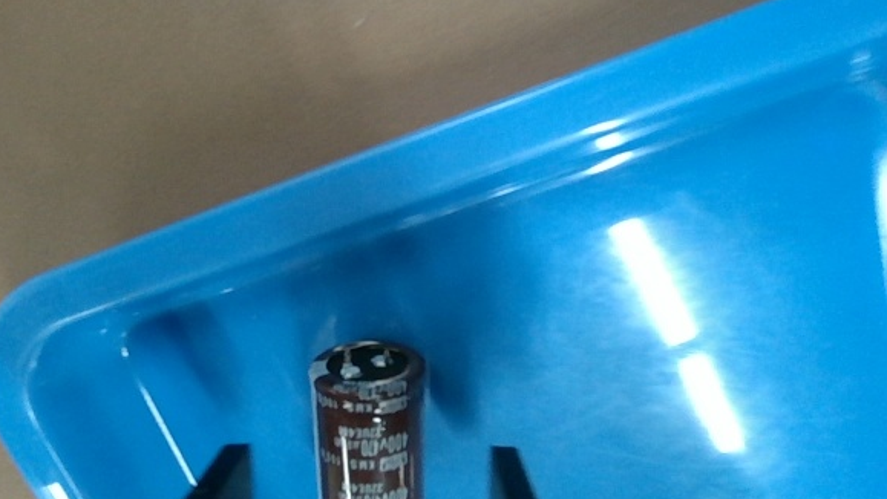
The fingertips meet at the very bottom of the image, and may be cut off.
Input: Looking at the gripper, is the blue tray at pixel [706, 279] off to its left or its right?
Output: right
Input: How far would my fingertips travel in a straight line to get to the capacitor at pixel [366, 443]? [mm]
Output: 29
